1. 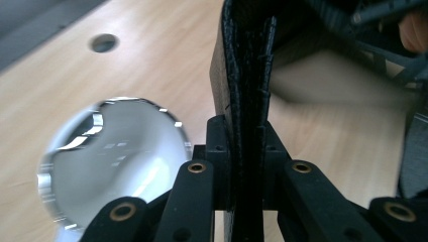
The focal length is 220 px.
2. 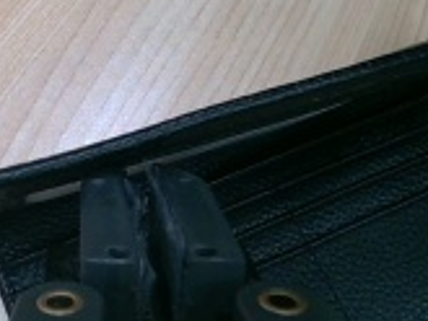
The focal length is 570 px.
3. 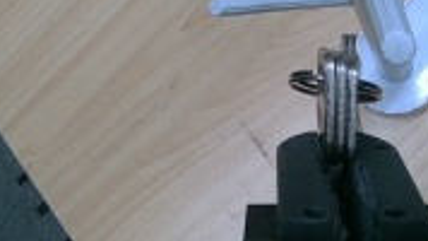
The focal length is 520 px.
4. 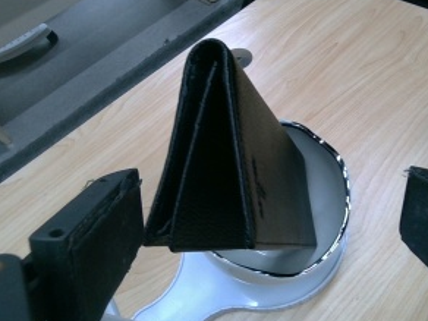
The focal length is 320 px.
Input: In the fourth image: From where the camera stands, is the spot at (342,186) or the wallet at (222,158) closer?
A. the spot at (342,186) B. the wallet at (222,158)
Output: B
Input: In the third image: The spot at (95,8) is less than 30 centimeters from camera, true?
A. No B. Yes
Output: A
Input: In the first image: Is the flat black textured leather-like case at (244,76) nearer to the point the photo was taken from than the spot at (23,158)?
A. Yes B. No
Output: A
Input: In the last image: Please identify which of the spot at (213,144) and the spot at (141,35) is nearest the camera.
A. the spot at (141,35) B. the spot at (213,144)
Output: B
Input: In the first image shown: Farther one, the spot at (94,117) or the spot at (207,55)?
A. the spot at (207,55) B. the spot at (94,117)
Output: A
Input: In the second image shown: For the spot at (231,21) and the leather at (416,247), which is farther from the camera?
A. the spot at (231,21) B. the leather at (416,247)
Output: A
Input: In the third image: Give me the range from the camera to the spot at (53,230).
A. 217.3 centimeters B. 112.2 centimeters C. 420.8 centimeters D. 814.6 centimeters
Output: B
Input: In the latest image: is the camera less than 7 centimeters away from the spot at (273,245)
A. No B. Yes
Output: A
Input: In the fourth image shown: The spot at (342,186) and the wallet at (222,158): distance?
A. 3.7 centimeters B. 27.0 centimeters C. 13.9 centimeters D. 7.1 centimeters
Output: C
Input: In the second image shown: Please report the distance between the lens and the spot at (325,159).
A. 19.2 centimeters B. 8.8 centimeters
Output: A
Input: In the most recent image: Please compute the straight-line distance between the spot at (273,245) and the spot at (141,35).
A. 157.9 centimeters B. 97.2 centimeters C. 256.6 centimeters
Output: A
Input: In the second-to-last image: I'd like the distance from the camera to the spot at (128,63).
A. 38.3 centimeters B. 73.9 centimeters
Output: A
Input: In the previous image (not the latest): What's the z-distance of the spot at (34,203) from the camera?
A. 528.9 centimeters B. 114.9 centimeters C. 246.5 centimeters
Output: B
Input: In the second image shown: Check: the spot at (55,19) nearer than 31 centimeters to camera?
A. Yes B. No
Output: A
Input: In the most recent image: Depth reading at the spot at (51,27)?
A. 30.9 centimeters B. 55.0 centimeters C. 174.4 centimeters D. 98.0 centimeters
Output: C
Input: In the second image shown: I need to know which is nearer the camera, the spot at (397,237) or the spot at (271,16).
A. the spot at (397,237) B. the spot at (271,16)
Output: A
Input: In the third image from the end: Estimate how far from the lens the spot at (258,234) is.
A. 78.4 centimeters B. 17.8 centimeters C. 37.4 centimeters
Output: B
